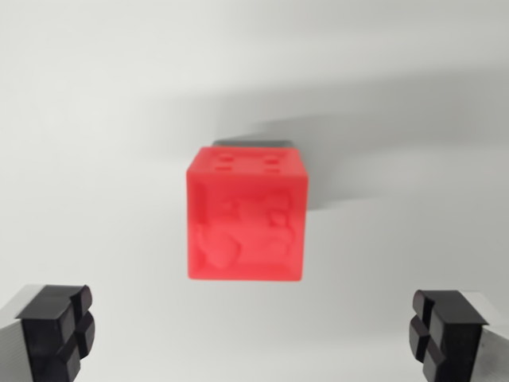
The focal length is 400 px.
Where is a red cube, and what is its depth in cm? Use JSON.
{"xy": [246, 191], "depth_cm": 18.0}
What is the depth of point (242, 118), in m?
0.27
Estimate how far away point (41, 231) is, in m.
0.30
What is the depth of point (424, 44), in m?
0.26
